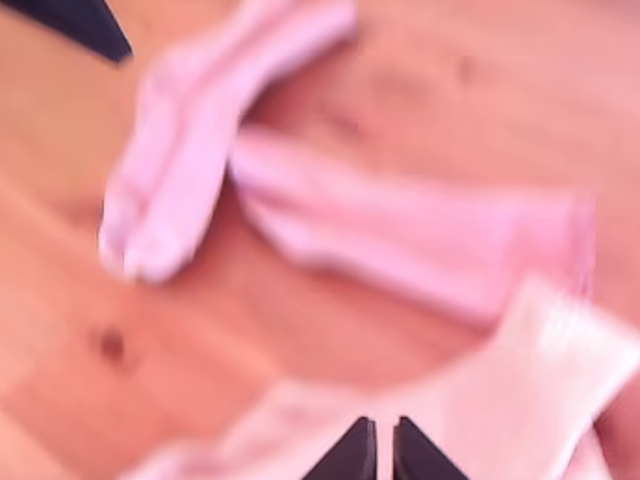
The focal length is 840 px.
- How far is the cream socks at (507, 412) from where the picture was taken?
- The camera's distance to the cream socks at (507, 412) comes out to 34.8 cm.
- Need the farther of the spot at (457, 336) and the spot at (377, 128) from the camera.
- Comparing how far the spot at (457, 336) and the spot at (377, 128) are from the camera, the farther is the spot at (377, 128).
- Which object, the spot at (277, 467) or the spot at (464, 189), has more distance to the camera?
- Seen from the camera, of the spot at (277, 467) and the spot at (464, 189) the further one is the spot at (464, 189).
